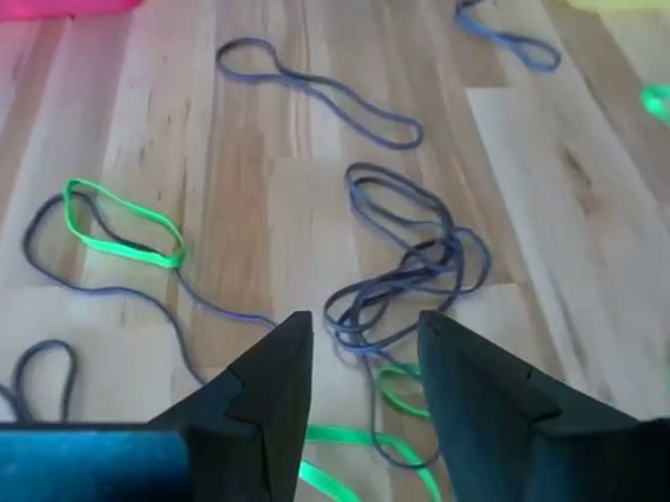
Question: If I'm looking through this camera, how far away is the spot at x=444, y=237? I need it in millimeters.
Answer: Around 237 mm.

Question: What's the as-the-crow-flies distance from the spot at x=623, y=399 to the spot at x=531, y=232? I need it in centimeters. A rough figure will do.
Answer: Around 9 cm.

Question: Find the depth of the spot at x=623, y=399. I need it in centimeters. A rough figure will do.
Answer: Around 20 cm.

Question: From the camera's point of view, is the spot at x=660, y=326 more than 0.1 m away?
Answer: Yes.

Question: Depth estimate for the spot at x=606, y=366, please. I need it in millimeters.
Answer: Around 210 mm.

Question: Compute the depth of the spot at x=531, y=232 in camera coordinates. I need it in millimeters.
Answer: Around 246 mm.

